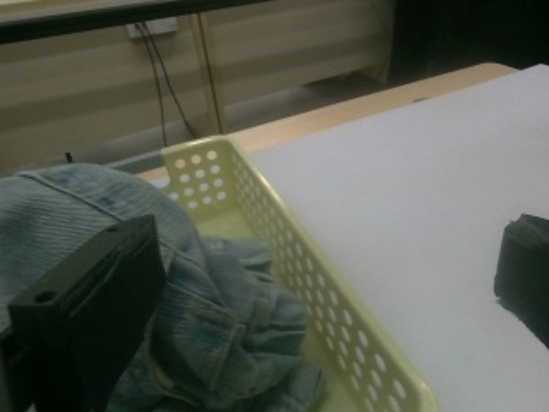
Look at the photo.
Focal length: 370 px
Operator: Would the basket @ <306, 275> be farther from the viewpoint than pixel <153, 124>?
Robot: Nope
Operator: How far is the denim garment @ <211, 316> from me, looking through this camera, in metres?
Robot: 0.16m
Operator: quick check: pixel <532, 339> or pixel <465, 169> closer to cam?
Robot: Pixel <532, 339>
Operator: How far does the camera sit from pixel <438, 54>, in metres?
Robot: 1.43m
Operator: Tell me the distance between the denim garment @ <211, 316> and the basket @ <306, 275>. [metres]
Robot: 0.10m
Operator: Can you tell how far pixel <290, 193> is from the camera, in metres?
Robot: 0.41m
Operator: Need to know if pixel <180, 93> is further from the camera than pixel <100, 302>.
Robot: Yep
